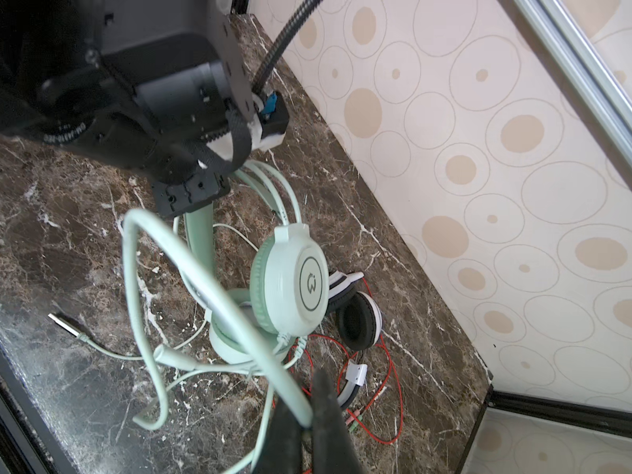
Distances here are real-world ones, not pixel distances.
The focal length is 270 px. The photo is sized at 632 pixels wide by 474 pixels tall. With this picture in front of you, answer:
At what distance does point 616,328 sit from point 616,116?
353 millimetres

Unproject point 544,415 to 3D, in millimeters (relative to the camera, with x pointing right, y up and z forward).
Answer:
(520, -381, 631)

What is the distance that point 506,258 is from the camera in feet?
1.853

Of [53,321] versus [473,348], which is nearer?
[53,321]

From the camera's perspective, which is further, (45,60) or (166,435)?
(166,435)

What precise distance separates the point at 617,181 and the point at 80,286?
31.13 inches

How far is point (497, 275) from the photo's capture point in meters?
0.593

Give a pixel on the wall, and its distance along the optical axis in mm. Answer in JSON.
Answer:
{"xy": [461, 164], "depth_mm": 540}

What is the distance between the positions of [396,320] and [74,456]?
0.575m

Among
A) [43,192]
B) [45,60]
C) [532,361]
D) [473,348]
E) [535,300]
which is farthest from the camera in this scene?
[473,348]

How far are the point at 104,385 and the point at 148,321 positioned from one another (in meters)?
0.088

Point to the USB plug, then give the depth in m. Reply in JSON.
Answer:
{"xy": [69, 328], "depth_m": 0.353}

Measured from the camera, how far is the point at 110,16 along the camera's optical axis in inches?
4.72

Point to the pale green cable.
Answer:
[199,271]

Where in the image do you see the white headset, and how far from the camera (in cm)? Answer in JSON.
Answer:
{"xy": [359, 315], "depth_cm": 48.3}

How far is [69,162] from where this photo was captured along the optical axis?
40.8 cm

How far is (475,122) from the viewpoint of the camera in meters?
0.490

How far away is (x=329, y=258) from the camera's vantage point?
1.921 ft

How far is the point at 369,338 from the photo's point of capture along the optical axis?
466mm

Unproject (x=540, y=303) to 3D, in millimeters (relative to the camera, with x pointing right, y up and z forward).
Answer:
(453, -125, 557)

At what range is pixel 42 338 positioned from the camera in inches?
13.33
